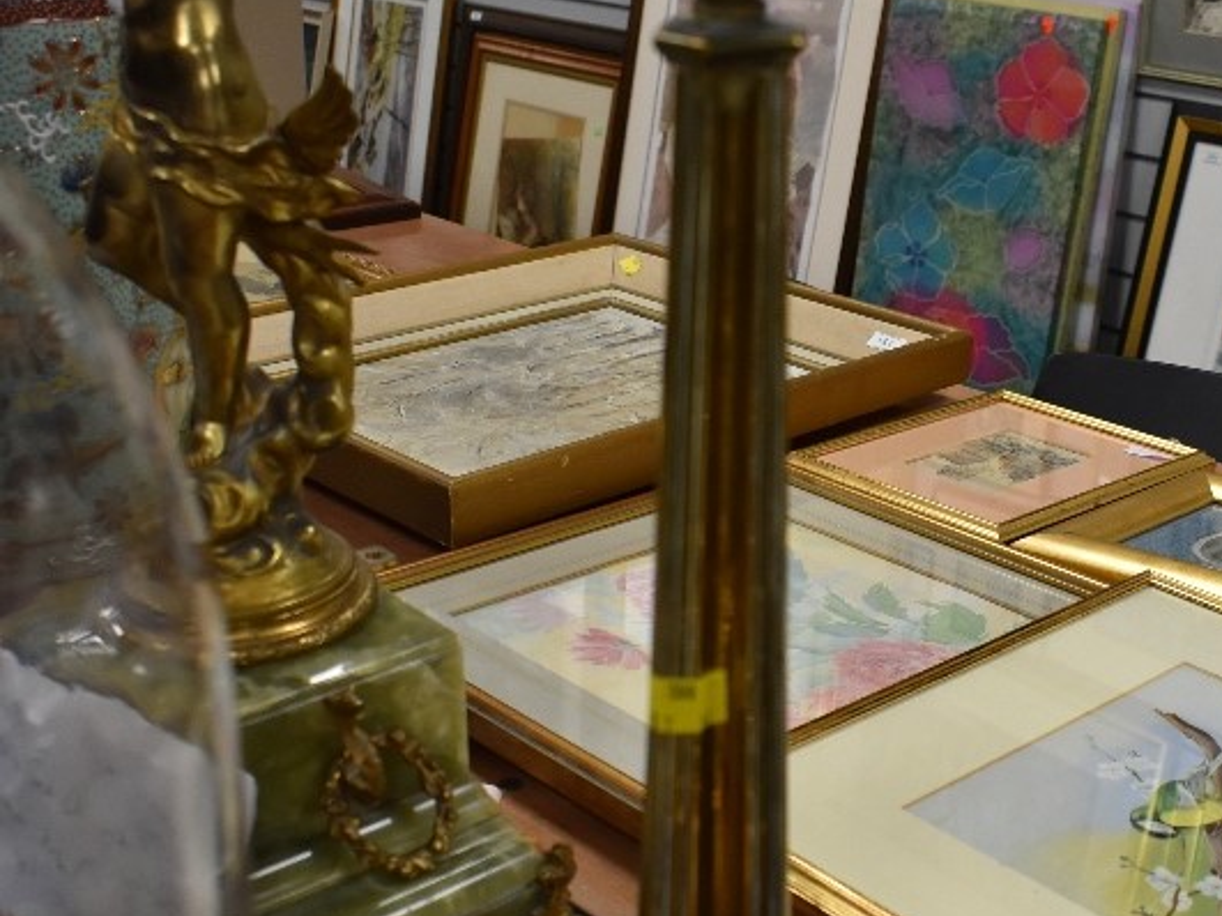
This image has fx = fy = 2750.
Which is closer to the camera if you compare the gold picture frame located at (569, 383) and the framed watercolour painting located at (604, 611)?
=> Pretty sure it's the framed watercolour painting.
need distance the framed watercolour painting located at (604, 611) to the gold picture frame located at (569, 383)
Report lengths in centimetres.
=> Around 29.3 centimetres, point to point.
